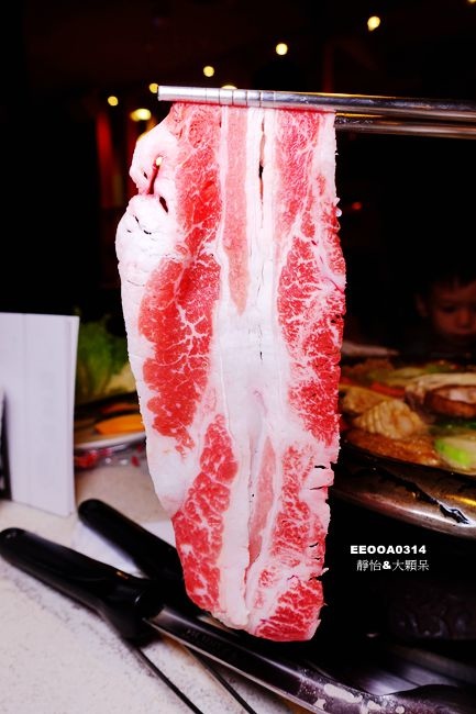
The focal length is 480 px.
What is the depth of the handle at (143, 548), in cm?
34.8
